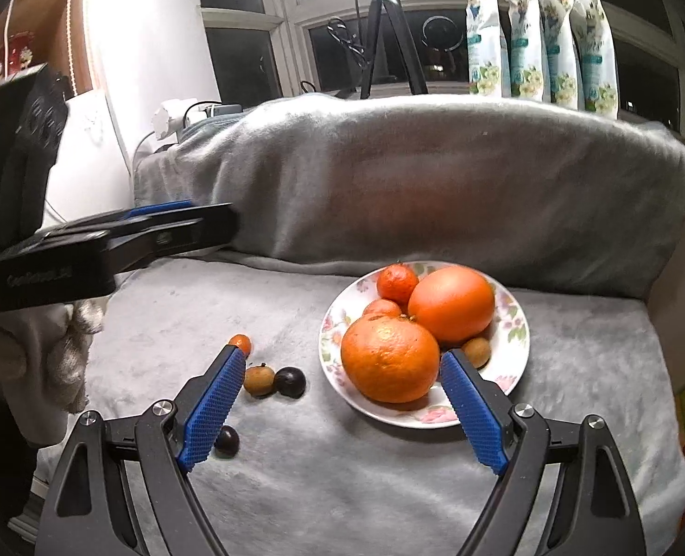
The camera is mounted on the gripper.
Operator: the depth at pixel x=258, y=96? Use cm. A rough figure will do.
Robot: 81cm.
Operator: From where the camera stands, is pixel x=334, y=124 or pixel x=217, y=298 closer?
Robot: Pixel x=334, y=124.
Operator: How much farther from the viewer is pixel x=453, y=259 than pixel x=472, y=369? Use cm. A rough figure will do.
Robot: 20cm.
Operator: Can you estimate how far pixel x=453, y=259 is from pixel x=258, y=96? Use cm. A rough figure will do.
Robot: 90cm.
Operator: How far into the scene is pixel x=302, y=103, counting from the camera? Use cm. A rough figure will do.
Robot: 27cm.
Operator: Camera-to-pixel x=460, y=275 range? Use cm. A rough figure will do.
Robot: 21cm.
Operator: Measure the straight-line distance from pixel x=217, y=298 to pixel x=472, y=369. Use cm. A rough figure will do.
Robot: 34cm.
